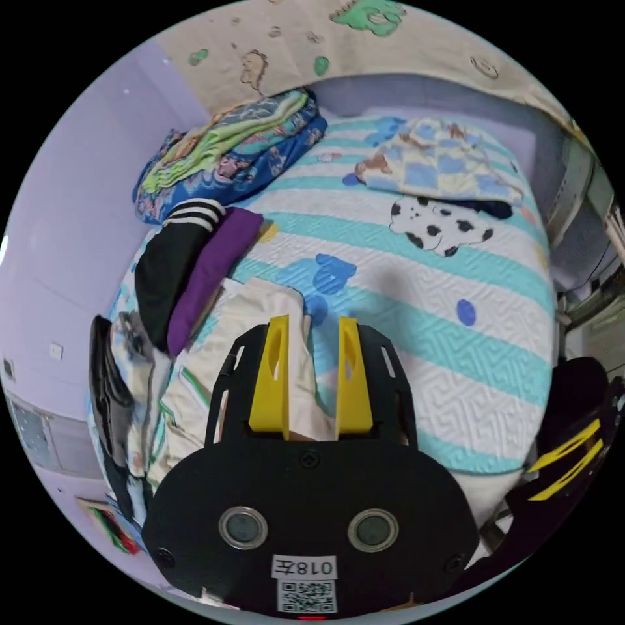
how much behind the spot at pixel (379, 176) is the spot at pixel (188, 197)
[centimetres] Number only.
14
I want to know how far the spot at pixel (379, 176) is from the spot at pixel (188, 197). [centimetres] Number only.
57
What's the distance to the spot at pixel (383, 424) from the camera position, in centimetres? Number only.
6
